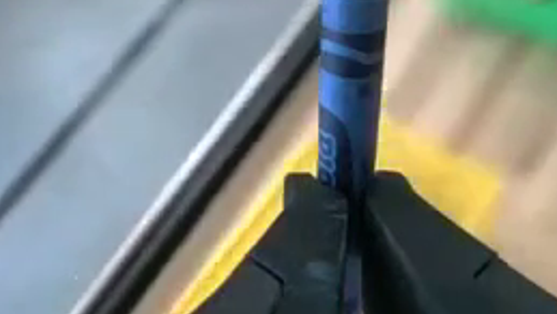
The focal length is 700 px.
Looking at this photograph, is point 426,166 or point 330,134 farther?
point 426,166

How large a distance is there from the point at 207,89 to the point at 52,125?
52.3cm

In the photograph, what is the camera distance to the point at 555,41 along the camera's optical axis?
437 millimetres

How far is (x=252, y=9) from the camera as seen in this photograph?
199.0cm

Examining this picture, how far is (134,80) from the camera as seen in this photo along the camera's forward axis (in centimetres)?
203.4

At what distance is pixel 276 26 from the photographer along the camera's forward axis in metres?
1.91

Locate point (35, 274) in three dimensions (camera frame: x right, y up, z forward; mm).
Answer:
(-609, -291, 1792)

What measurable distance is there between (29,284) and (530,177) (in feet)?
5.24

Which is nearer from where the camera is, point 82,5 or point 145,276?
point 145,276

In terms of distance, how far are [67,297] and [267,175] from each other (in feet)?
4.43

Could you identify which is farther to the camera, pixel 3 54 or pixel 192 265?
pixel 3 54

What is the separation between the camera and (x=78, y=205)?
1853 mm

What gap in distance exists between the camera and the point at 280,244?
7.9 centimetres

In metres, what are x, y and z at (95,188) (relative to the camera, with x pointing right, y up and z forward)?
(-0.480, -0.079, 1.861)

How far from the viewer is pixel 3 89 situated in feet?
7.53

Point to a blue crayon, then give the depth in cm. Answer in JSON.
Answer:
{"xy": [347, 72], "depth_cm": 9.0}

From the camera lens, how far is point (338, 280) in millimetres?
71

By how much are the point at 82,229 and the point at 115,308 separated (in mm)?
1399
